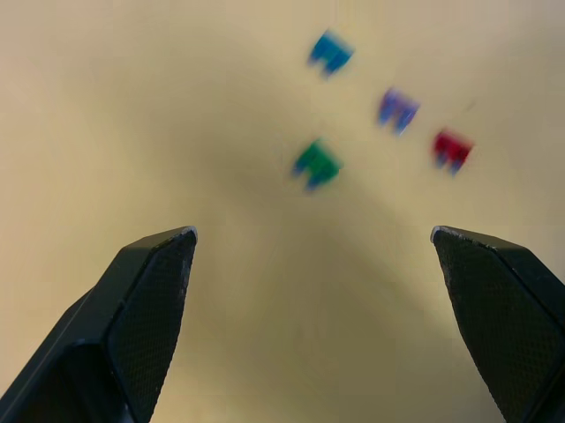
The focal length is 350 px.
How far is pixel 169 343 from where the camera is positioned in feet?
0.260

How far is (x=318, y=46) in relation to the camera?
18.1 centimetres

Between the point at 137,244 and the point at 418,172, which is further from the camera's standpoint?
the point at 418,172

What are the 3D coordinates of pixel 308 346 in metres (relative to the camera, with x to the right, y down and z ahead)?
(0.009, 0.051, 0.123)

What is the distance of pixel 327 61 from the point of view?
7.08 inches

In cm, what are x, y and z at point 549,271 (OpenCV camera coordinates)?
(5.3, 1.3, 6.8)

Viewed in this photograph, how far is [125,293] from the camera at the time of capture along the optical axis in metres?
0.063

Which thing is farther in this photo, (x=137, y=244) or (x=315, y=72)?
(x=315, y=72)

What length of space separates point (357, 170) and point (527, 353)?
0.367 feet

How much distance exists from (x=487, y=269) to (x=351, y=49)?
146 mm

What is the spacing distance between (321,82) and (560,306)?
5.70 inches

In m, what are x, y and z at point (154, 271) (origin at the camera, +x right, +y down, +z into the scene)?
(-0.026, 0.014, 0.072)

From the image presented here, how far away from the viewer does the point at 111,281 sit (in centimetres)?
6.6

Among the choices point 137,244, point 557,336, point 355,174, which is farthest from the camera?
point 355,174

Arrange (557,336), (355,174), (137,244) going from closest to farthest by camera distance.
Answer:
(557,336), (137,244), (355,174)

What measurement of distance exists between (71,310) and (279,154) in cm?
11.5

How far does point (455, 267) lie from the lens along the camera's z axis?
0.294ft

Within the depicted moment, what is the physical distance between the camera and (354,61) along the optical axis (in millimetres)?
183

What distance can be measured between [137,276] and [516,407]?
0.078 meters

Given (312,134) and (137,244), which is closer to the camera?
(137,244)

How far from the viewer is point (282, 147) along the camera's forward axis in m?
0.163

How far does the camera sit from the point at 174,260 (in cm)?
8.4

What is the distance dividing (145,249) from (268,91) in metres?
0.119
